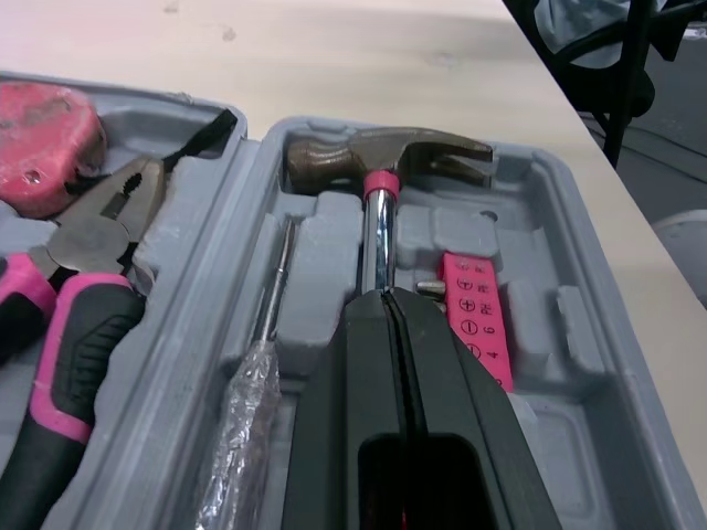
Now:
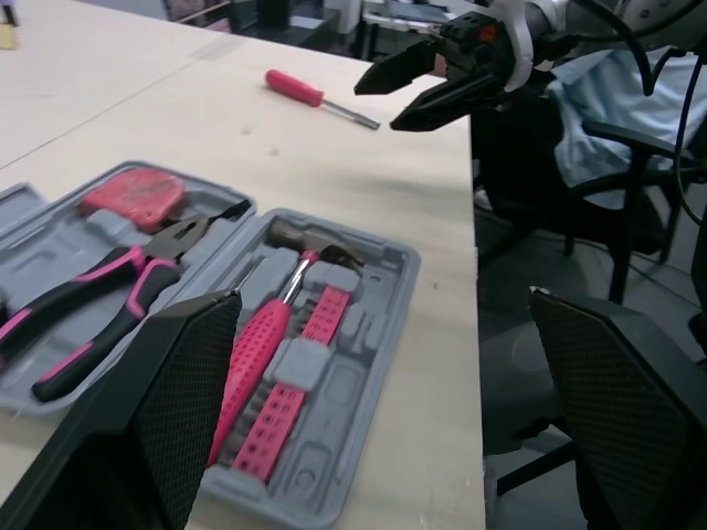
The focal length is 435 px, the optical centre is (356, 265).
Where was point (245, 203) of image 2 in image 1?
[225, 119]
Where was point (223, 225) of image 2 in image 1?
[197, 170]
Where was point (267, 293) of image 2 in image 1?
[341, 296]
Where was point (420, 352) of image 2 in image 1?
[645, 344]
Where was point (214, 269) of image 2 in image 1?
[216, 269]
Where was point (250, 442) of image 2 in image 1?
out of view
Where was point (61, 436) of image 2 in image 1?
on the gripper
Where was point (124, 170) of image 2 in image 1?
out of view
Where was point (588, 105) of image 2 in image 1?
out of view
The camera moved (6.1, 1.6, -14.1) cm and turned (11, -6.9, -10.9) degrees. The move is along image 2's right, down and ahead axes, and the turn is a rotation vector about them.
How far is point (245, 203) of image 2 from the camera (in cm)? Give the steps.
Same point in image 1: (225, 119)
Lens distortion: small
With the camera's turn undone = (225, 119) rotated by (-11, 6.9, 10.9) degrees = (305, 194)
Shift in x = 305 - 245 = 60 px
Pixels from centre = 305 - 356 = -51 px
Depth = (focal length · move right - pixels from centre · move ahead) / shift = (435 · 6.1 - (-51) · (-14.1)) / 60 = (2653.5 - 719.1) / 60 = 1934.4 / 60 = 32.2 cm
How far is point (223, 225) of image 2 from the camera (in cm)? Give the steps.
Same point in image 1: (197, 170)
Lens distortion: small
With the camera's turn undone = (197, 170) rotated by (-11, 6.9, 10.9) degrees = (269, 235)
Shift in x = 269 - 223 = 46 px
Pixels from centre = 269 - 356 = -87 px
Depth = (focal length · move right - pixels from centre · move ahead) / shift = (435 · 6.1 - (-87) · (-14.1)) / 46 = (2653.5 - 1226.7) / 46 = 1426.8 / 46 = 31.0 cm
